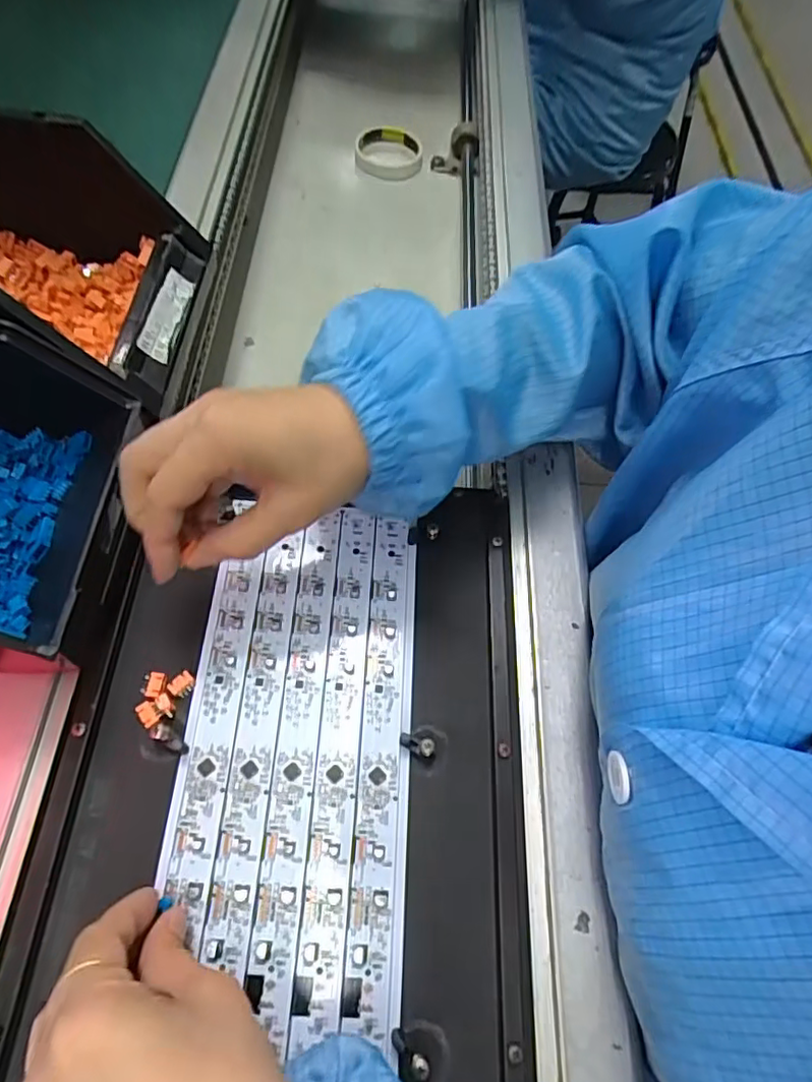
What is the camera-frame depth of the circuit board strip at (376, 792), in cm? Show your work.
Edge pixels: (397, 523), (369, 1040)
Actual size across the line of sight ≈ 28.3 cm
Apparent size = √((397 − 369)² + (1040 − 523)²) = 518 px
Focal length ≈ 610 px
Distance = focal length × actual size / apparent size = 610 × 28.3 / 518 = 33.3 cm
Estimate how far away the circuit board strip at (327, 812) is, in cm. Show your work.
Edge pixels: (354, 514), (313, 1042)
Actual size across the line of sight ≈ 28.9 cm
Apparent size = √((354 − 313)² + (1042 − 514)²) = 530 px
Distance = focal length × actual size / apparent size = 610 × 28.9 / 530 = 33.3 cm
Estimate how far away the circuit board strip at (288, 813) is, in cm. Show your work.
Edge pixels: (326, 518), (267, 1031)
Actual size across the line of sight ≈ 28.1 cm
Apparent size = √((326 − 267)² + (1031 − 518)²) = 516 px
Distance = focal length × actual size / apparent size = 610 × 28.1 / 516 = 33.2 cm
